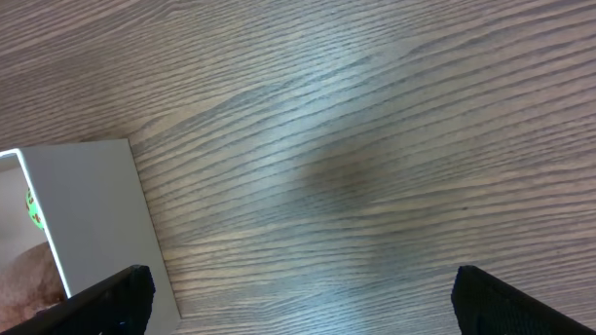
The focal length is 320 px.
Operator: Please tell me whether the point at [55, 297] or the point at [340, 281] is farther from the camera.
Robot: the point at [340, 281]
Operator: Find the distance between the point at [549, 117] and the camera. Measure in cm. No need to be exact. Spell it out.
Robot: twenty-five centimetres
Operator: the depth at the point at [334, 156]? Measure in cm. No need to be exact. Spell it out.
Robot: twenty-seven centimetres
